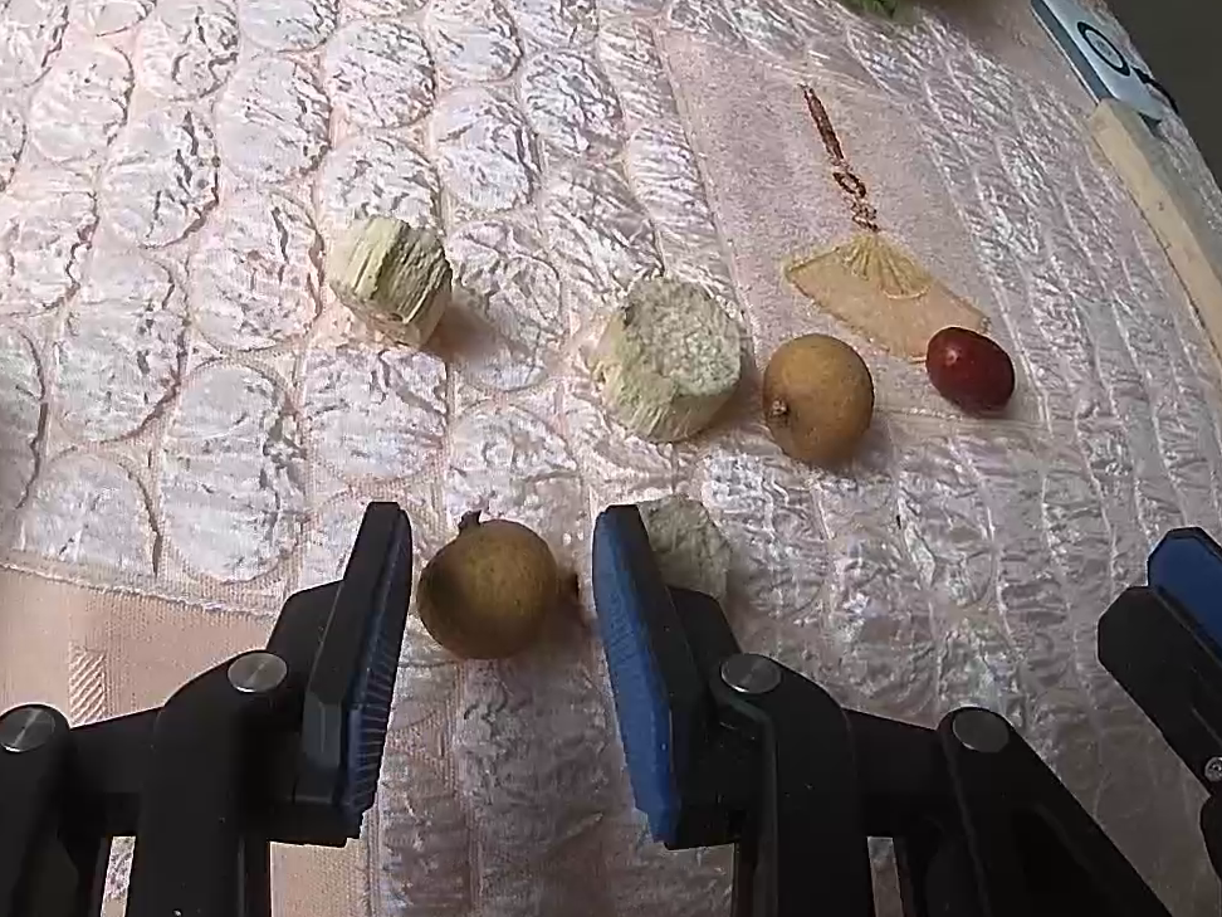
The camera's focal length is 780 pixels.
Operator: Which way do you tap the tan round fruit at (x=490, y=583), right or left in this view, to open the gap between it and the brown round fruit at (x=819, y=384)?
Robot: left
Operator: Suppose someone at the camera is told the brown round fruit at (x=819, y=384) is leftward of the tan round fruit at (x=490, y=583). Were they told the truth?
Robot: no
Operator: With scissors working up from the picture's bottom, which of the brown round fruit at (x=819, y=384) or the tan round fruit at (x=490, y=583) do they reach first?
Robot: the tan round fruit
